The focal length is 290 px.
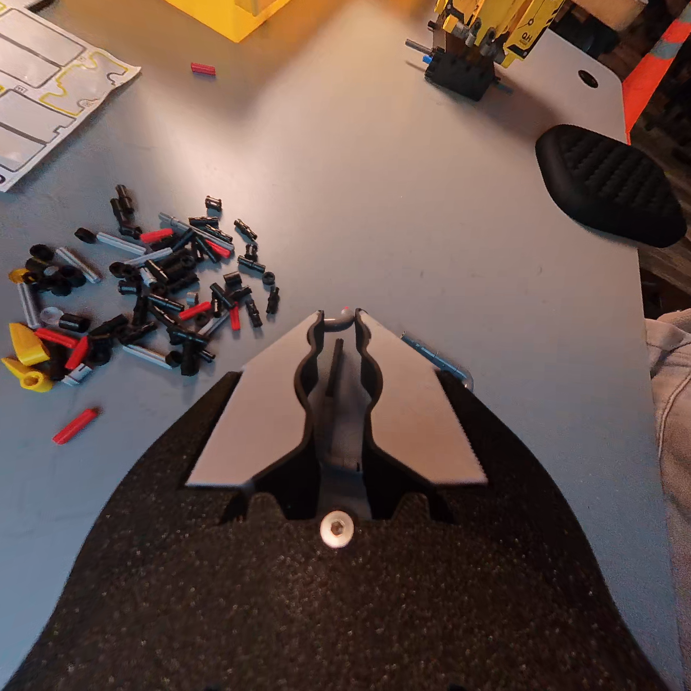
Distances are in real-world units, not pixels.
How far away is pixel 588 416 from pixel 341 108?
12.18 inches

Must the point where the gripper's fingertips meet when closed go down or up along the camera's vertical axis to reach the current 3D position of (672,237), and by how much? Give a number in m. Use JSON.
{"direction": "up", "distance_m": 0.100}

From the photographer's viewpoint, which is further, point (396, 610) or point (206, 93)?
point (206, 93)

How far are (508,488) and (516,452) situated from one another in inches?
0.43

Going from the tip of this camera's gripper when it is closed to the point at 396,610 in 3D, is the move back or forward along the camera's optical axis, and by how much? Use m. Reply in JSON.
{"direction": "back", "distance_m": 0.110}

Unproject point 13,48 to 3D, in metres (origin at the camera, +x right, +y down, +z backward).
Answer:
(-0.198, -0.177, -0.172)

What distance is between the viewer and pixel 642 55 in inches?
102.23

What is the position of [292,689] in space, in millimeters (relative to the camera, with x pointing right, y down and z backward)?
(-7, 43, -36)

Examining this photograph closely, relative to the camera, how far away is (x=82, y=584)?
48 mm

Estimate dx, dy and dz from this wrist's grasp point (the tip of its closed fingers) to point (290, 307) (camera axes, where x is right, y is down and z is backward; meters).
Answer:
(-0.033, -0.008, -0.019)

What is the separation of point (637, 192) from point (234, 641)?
453 millimetres

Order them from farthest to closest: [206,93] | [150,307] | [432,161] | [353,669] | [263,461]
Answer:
[432,161], [206,93], [150,307], [263,461], [353,669]

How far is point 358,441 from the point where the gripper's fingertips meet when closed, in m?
0.067

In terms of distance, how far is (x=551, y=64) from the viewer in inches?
15.40

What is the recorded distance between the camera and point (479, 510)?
5.9 cm

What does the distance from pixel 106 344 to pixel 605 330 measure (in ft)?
1.136

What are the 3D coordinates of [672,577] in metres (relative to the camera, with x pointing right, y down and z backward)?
(0.205, 0.146, -0.182)

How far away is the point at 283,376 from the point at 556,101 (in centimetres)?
49.8

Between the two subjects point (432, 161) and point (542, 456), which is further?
point (432, 161)

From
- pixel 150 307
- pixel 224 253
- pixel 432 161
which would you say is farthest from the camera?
pixel 432 161

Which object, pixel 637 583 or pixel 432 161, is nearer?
pixel 637 583

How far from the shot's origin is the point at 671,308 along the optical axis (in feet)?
1.171

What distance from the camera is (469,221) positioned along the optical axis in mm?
242

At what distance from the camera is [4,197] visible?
0.147 meters

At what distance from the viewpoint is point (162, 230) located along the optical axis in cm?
16.0

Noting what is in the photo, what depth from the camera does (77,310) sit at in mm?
140

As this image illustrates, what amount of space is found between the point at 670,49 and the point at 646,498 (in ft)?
8.120
